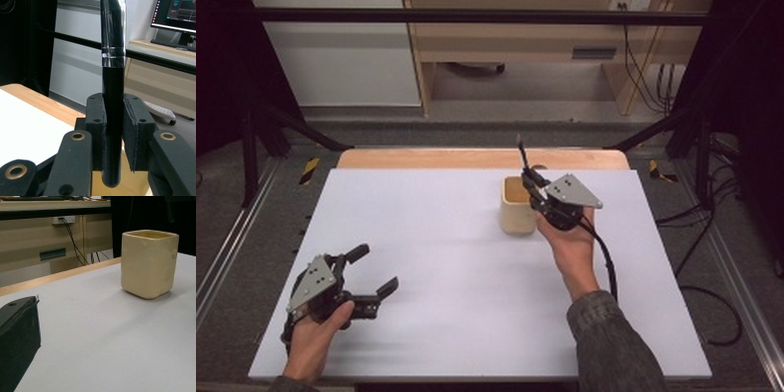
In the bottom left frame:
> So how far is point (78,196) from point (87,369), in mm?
Approximately 1860 mm.
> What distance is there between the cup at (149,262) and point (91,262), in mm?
Approximately 1497 mm.
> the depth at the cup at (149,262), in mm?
Approximately 344 mm.
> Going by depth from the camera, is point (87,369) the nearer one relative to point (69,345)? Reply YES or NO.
YES.
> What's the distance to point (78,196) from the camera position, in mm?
Approximately 1845 mm.
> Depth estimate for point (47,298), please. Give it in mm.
Approximately 399 mm.
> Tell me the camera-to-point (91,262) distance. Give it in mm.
Approximately 1820 mm.
